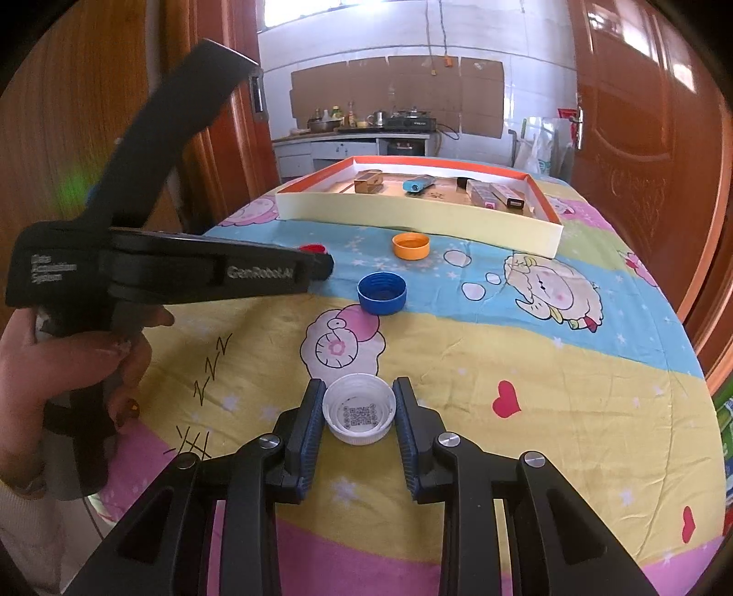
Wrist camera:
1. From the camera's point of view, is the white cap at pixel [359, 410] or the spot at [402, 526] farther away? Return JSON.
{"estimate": "white cap at pixel [359, 410]"}
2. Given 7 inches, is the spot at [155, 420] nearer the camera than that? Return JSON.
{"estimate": true}
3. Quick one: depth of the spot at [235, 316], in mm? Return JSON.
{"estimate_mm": 176}
